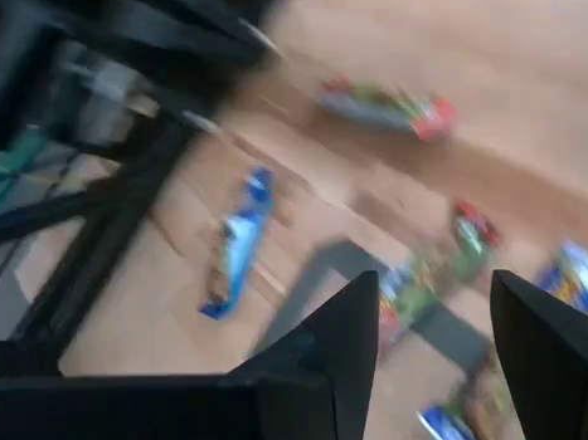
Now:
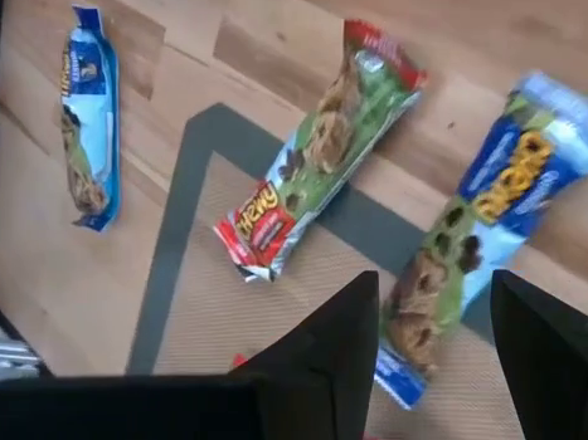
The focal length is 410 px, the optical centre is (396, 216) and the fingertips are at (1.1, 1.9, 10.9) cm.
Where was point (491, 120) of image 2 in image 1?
[538, 265]
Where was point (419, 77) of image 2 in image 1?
[496, 237]
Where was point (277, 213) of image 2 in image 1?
[388, 317]
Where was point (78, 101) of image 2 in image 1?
[238, 223]
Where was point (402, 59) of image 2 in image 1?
[487, 226]
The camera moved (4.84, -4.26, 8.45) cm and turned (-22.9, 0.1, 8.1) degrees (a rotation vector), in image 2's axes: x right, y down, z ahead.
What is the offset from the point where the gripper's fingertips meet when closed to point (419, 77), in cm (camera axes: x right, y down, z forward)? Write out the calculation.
Same point in image 1: (496, 237)
Lens distortion: small
Without the rotation = (496, 237) rotated by (22.9, -0.1, -8.1) degrees = (492, 52)
Disparity in x = 492 − 419 = 73 px
Pixels from centre = 492 − 396 = 96 px
Depth = (focal length × move right − pixels from centre × move ahead) ÷ disparity = (410 × 4.84 − 96 × 8.45) ÷ 73 = (1984.4 − 811.2) ÷ 73 = 1173.2 ÷ 73 = 16.1 cm
Right of the camera = (x − centre x) × depth ÷ focal length = (419 − 396) × 16.1 ÷ 410 = 0.9 cm
Down from the camera = (y − centre y) × depth ÷ focal length = (77 − 216) × 16.1 ÷ 410 = -5.5 cm
Offset = (right, down, depth) − fingertips = (0.9, -5.5, 16.1) − (1.1, 1.9, 10.9) = (-0.2, -7.4, 5.2) cm
Is that point where the fingertips would close? no
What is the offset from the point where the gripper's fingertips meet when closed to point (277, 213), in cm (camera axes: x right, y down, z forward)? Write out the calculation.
Same point in image 1: (388, 317)
Lens distortion: small
Without the rotation = (388, 317) rotated by (22.9, -0.1, -8.1) degrees = (390, 151)
Disparity in x = 390 − 277 = 113 px
Pixels from centre = 390 − 396 = -6 px
Depth = (focal length × move right − pixels from centre × move ahead) ÷ disparity = (410 × 4.84 − (-6) × 8.45) ÷ 113 = (1984.4 − (-50.7)) ÷ 113 = 2035.1 ÷ 113 = 18.0 cm
Right of the camera = (x − centre x) × depth ÷ focal length = (277 − 396) × 18.0 ÷ 410 = -5.2 cm
Down from the camera = (y − centre y) × depth ÷ focal length = (213 − 216) × 18.0 ÷ 410 = -0.1 cm
Offset = (right, down, depth) − fingertips = (-5.2, -0.1, 18.0) − (1.1, 1.9, 10.9) = (-6.3, -2.0, 7.1) cm
Is that point where the fingertips would close? no
